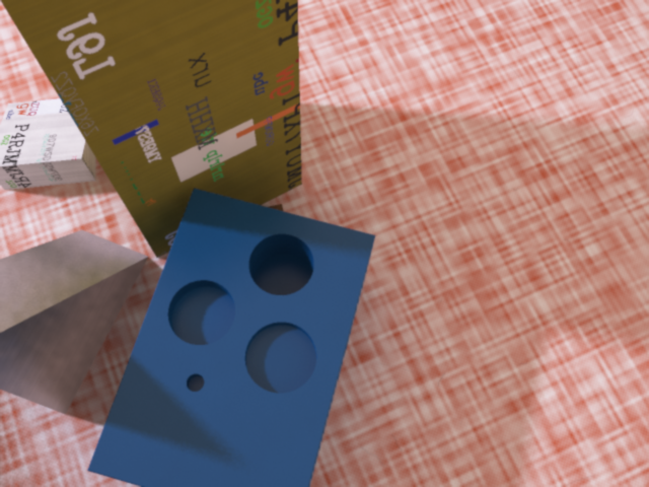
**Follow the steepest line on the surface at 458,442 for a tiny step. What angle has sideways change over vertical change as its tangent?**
Approx. 90°.

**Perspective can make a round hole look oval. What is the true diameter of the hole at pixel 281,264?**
Approx. 35 millimeters.

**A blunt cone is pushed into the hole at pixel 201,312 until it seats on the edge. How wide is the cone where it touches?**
Approx. 35 millimeters.

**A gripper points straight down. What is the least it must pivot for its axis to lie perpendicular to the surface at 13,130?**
Approx. 26°.

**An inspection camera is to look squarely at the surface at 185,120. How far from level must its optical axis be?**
Approx. 0°.

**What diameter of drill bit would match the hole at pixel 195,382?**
Approx. 9 millimeters.

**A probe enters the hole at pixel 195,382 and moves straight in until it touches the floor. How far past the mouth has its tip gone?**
Approx. 7 millimeters.

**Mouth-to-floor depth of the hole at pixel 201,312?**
Approx. 12 millimeters.

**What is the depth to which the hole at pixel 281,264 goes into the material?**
Approx. 31 millimeters.

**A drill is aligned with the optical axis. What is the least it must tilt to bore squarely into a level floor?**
Approx. 21°.

